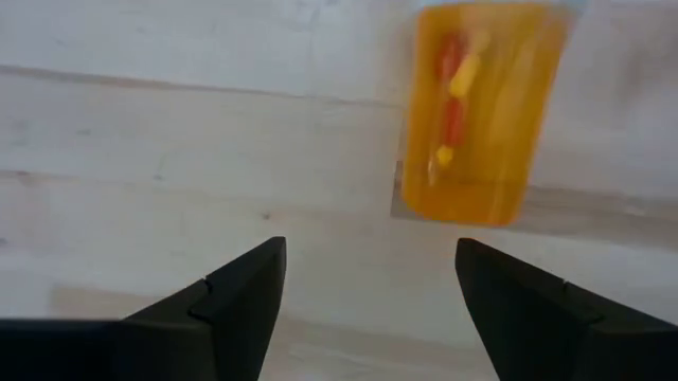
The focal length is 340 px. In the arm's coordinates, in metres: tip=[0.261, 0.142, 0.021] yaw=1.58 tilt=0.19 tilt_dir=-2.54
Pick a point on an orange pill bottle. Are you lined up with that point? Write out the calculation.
Orange pill bottle: pixel (482, 106)
Where the gripper would land: (373, 220)
Gap right in the picture ≈ 0.038 m
Gap up in the picture ≈ 0.046 m
Picture right, in the arm's axes = (cos(yaw), sin(yaw)) = (cos(1.58), sin(1.58)) = (-0.009, 1.000)
Picture up, in the arm's axes = (-sin(yaw), cos(yaw)) = (-1.000, -0.009)
Move = gap right × picture right + gap up × picture up = 0.038 × (-0.009, 1.000) + 0.046 × (-1.000, -0.009) = (-0.046, 0.038) m
Goal = tip + move = (0.261, 0.142) + (-0.046, 0.038) = (0.215, 0.180) m
Distance to move = √((-0.046)² + 0.038²) = 0.060 m
Lined up (within 0.02 m)? 0.060 ≥ 0.02, so no
